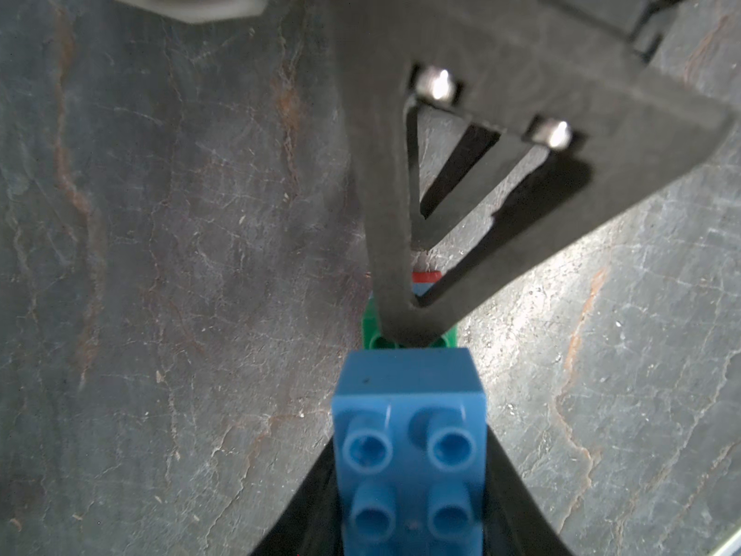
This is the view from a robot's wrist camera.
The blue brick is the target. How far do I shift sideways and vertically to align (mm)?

right: 1, up: 33

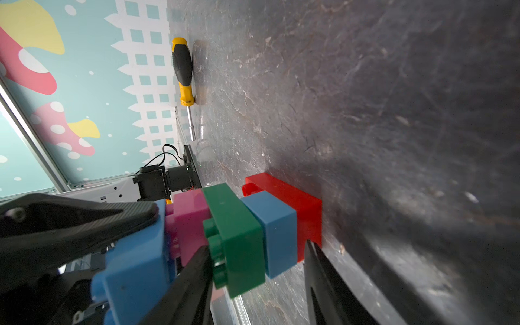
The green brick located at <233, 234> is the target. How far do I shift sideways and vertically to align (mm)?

left: 11, up: 22

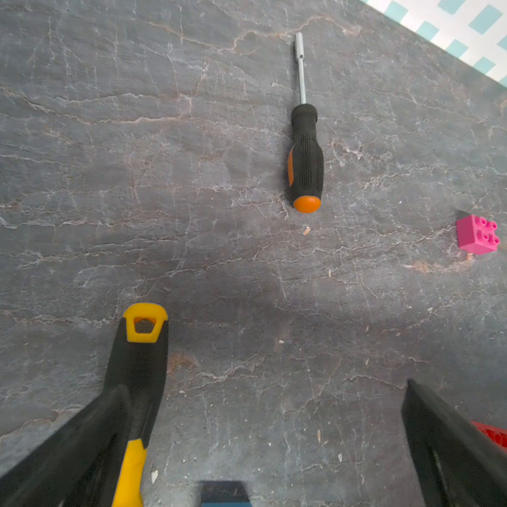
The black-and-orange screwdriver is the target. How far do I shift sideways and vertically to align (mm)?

right: 35, up: 41

